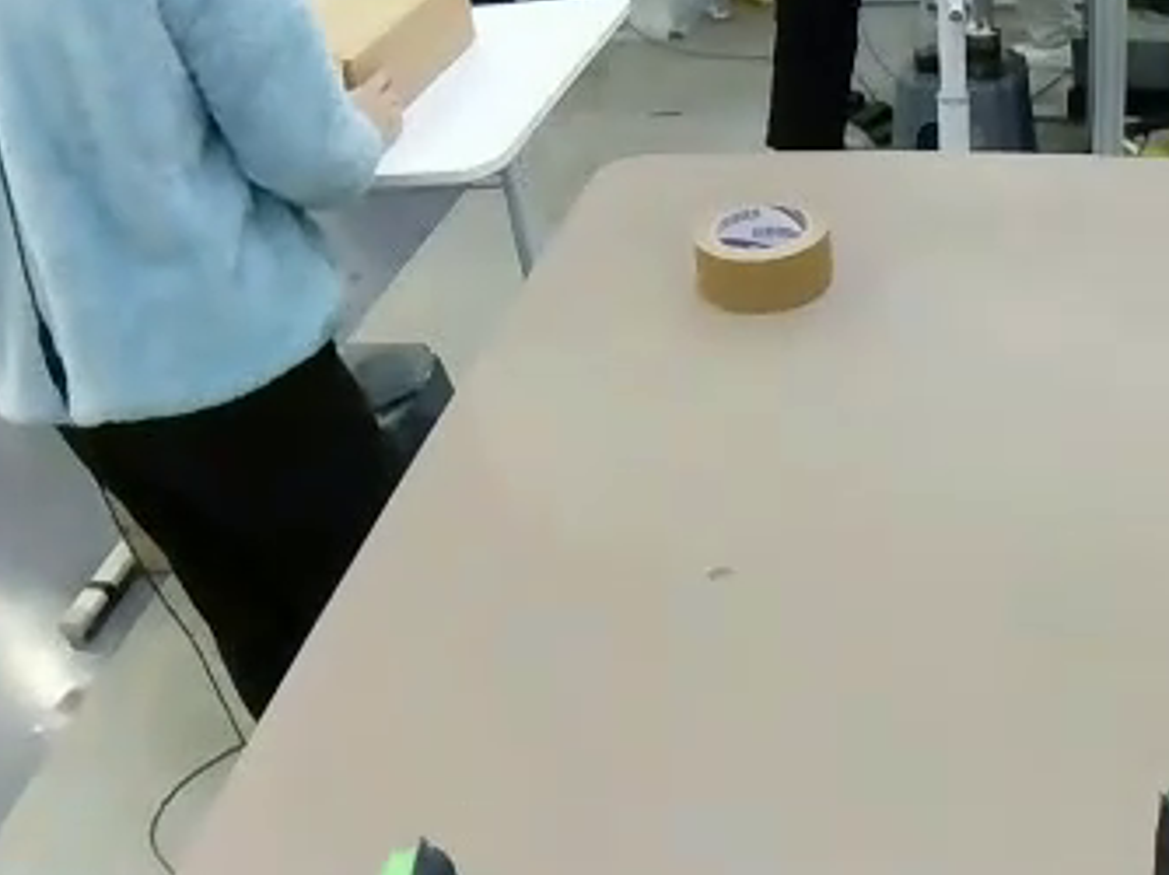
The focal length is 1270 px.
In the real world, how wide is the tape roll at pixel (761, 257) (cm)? ~10 centimeters
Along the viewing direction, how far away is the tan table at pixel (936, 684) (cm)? ~67 centimeters
